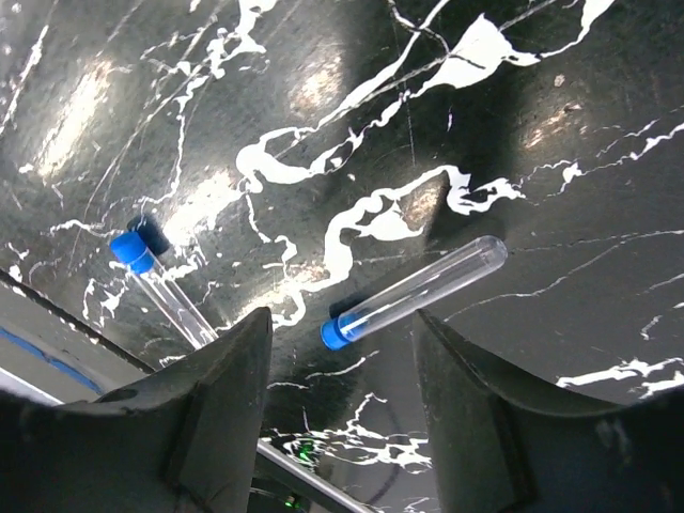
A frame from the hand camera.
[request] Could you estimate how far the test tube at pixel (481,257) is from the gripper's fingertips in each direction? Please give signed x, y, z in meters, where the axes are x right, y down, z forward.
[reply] (0.050, -0.021, 0.001)
